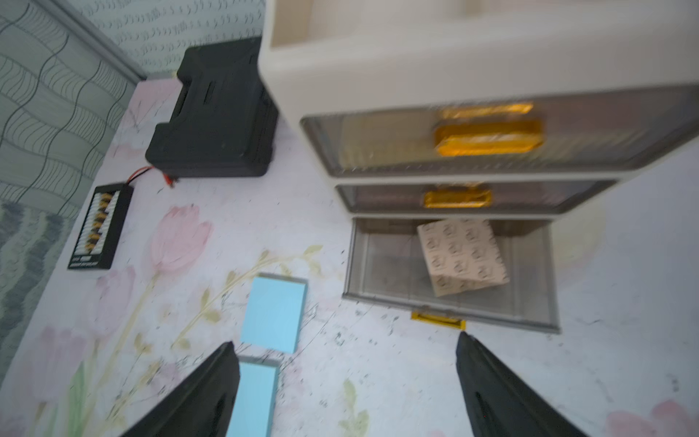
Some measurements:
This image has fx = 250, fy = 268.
[request] Compared with the gold handle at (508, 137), does the light blue sticky note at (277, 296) need the focus ring turned more toward infinity?
[reply] yes
[request] Would the light blue sticky note need a longer hook than the gold handle to pull it in to the camera?
[reply] yes
[request] In this photo, which edge of the gold handle faces toward the light blue sticky note: right or left?
[reply] left
[request] Wedging a spacer between the gold handle and the light blue sticky note, should it be placed just left or right of the gold handle in the image?
[reply] left
[request] If the photo is trimmed a little at a time from the bottom, which of the light blue sticky note or the gold handle gets cut off first?
[reply] the light blue sticky note
